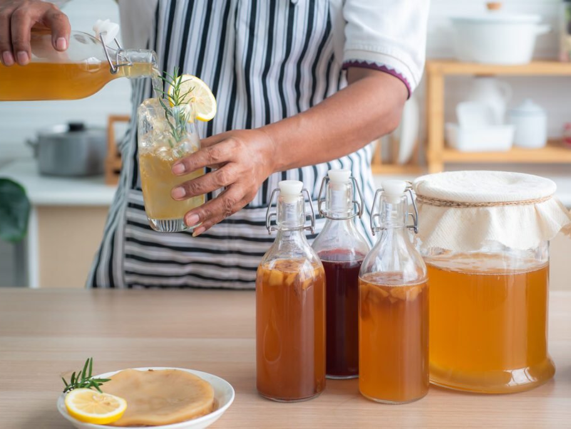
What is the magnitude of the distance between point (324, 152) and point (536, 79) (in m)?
1.98

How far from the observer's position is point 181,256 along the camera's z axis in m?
1.50

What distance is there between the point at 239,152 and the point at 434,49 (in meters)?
2.14

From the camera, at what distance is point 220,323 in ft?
4.12

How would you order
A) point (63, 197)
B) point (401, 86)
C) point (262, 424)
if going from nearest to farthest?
1. point (262, 424)
2. point (401, 86)
3. point (63, 197)

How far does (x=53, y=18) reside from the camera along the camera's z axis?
1040 millimetres

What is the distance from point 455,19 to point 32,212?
5.04ft

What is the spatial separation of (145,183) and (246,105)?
0.45m

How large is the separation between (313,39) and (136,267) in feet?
1.77

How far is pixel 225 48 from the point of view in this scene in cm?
144

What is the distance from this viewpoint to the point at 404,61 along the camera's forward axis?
136cm

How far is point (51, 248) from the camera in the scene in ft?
8.54

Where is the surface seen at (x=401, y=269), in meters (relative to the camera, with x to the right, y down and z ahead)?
(0.13, 0.06, 0.89)

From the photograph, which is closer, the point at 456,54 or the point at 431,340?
the point at 431,340

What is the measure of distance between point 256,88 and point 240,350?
20.4 inches

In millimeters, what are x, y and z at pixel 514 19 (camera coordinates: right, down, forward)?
(747, -633, 2586)

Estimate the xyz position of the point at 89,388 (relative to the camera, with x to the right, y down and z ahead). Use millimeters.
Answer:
(-221, 195, 891)

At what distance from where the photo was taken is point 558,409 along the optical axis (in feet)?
3.08

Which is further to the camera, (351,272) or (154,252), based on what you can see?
(154,252)

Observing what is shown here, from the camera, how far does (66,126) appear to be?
9.45ft

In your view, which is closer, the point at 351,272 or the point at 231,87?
the point at 351,272

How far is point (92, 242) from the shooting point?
8.53ft

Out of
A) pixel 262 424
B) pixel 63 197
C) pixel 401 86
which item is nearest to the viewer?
pixel 262 424
